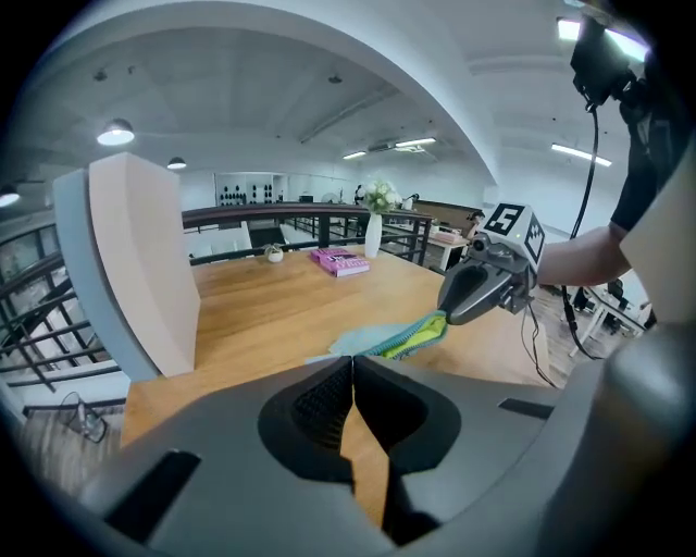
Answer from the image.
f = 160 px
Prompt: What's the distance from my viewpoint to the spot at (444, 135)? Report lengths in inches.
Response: 112.8

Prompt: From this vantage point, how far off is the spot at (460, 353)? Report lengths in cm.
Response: 29.1

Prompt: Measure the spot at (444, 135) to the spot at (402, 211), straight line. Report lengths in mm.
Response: 3667

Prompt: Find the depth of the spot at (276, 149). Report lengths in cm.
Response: 412.8

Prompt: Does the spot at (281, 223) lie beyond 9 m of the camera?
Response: no

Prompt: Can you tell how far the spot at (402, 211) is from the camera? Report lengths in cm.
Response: 132.2

